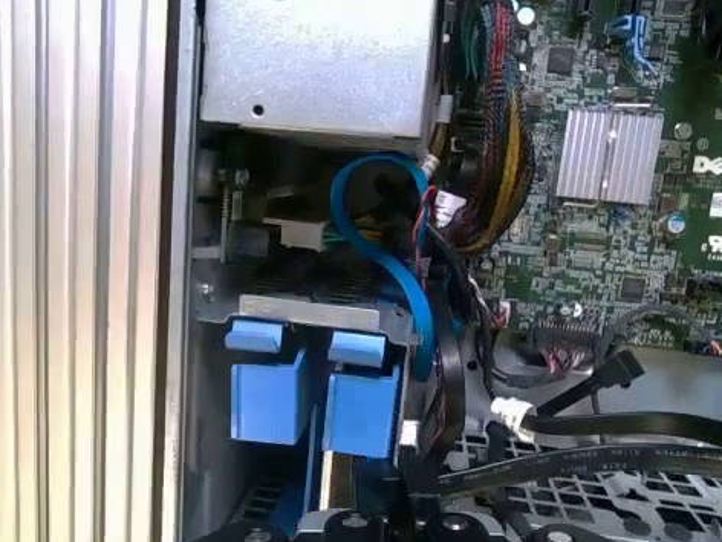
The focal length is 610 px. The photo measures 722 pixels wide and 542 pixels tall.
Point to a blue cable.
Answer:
(403, 276)

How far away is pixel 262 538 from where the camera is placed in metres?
0.106

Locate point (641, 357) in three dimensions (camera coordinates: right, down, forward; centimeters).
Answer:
(14.9, 4.6, 32.3)

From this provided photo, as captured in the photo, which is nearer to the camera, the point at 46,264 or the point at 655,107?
the point at 655,107

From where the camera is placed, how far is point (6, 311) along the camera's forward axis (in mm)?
368

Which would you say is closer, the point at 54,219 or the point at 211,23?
the point at 211,23

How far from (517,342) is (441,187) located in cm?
9.2

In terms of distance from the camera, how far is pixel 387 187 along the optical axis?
0.247m

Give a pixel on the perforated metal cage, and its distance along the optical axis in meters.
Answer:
(649, 506), 0.272 meters

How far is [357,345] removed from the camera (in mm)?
182

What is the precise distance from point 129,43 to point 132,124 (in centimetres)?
4.4

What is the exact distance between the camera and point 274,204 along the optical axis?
0.778 ft

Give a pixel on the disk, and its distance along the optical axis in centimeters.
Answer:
(357,414), 18.8 centimeters

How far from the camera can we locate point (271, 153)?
8.42 inches

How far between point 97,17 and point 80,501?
0.298 m

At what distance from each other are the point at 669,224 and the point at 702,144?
0.041 meters

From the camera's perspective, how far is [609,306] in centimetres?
30.8

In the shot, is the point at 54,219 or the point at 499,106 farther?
the point at 54,219

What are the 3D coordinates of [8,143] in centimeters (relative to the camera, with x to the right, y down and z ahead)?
(-20.9, -7.6, 35.4)

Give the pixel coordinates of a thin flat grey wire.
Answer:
[618,452]

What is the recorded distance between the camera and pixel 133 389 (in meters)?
0.367
